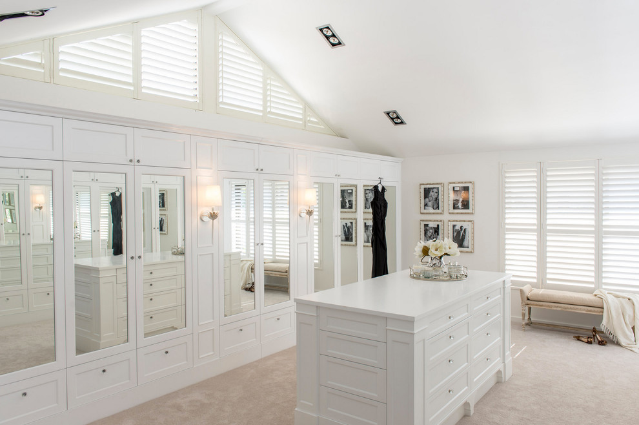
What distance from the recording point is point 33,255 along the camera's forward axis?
3.16 m

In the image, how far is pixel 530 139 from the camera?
5.99 m

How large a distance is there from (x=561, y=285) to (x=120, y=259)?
18.2 feet

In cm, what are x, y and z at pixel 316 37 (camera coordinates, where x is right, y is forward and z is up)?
(-3, 486, 192)

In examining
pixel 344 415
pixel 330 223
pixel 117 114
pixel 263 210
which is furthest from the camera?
pixel 330 223

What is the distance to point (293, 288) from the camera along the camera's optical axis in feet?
17.4

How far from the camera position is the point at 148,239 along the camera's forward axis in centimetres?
386

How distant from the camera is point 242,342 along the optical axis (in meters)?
4.70

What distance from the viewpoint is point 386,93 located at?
5543 millimetres

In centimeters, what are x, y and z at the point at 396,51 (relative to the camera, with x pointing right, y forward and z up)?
(83, 473, 173)

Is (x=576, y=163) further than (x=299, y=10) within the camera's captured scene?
Yes

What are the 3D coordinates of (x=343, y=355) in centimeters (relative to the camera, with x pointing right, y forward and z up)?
(16, 300, -97)

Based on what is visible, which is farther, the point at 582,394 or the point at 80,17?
the point at 582,394

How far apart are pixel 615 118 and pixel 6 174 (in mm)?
5995

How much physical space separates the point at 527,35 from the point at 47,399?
4.96m

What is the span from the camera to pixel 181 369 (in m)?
4.12

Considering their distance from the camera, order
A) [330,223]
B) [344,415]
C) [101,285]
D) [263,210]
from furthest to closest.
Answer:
[330,223]
[263,210]
[101,285]
[344,415]

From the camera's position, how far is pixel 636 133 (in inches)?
212

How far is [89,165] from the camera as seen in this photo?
3471 millimetres

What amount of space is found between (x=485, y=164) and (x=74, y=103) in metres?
5.41

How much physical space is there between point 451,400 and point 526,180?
414 centimetres

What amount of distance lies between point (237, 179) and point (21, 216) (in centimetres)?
203

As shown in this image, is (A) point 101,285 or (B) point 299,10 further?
(B) point 299,10
